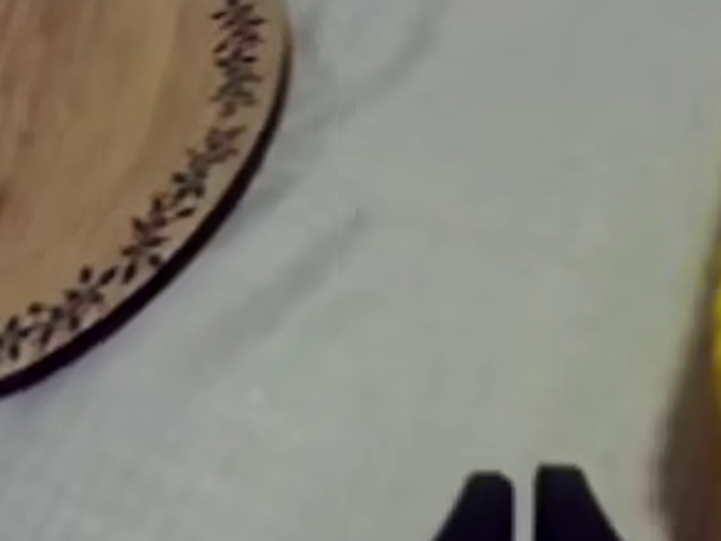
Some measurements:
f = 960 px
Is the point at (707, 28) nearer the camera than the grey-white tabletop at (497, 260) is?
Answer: no
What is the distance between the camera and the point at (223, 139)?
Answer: around 36.2 centimeters
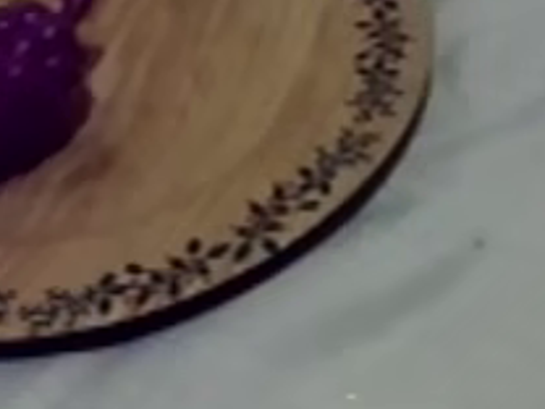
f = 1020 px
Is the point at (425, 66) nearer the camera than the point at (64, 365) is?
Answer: no
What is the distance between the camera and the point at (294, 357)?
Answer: around 32.9 centimeters
